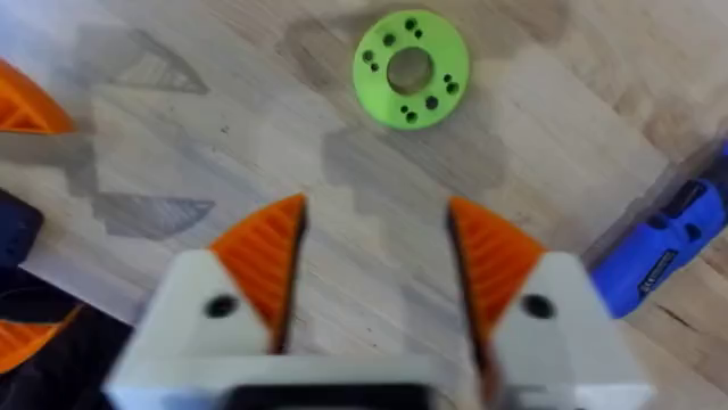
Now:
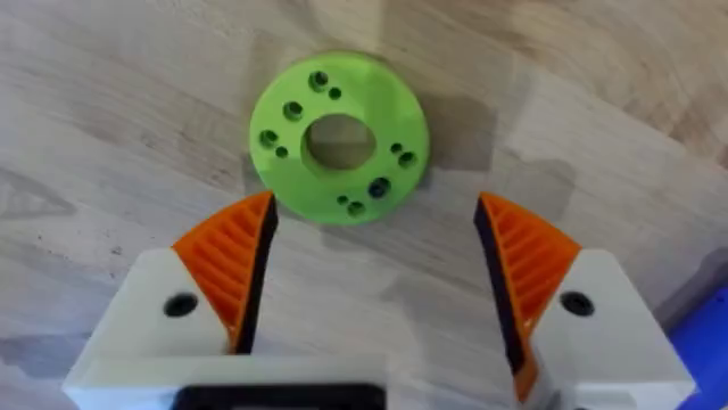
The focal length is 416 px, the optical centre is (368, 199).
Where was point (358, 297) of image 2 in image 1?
[390, 198]
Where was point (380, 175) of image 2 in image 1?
[433, 95]
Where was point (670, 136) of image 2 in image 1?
[613, 108]
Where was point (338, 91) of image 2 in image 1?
[420, 32]
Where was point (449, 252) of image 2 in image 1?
[462, 170]
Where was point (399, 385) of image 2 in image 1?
[403, 283]
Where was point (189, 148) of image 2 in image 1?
[305, 59]
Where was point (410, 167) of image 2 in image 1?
[452, 94]
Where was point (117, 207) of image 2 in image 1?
[239, 95]
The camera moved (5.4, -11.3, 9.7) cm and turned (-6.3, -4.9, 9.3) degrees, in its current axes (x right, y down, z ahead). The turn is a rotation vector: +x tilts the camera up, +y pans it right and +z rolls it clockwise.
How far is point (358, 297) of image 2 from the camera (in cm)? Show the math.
Match in image 1: (390, 198)
Lens distortion: small
Corrected for the turn = (390, 198) rotated by (6.3, 4.9, -9.3) degrees = (422, 146)
Parallax in y = 146 - 297 = -151 px
Pixels from centre = 146 - 199 = -53 px
Depth = (focal length × move down - pixels from centre × move ahead) / parallax = (416 × (-11.3) - (-53) × 9.7) / (-151) = (-4700.8 - (-514.1)) / (-151) = -4186.7 / (-151) = 27.7 cm
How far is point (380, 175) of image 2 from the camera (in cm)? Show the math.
Match in image 1: (433, 95)
Lens distortion: small
Corrected for the turn = (433, 95) rotated by (6.3, 4.9, -9.3) degrees = (450, 30)
Parallax in y = 30 - 175 = -145 px
Pixels from centre = 30 - 199 = -169 px
Depth = (focal length × move down - pixels from centre × move ahead) / parallax = (416 × (-11.3) - (-169) × 9.7) / (-145) = (-4700.8 - (-1639.3)) / (-145) = -3061.5 / (-145) = 21.1 cm
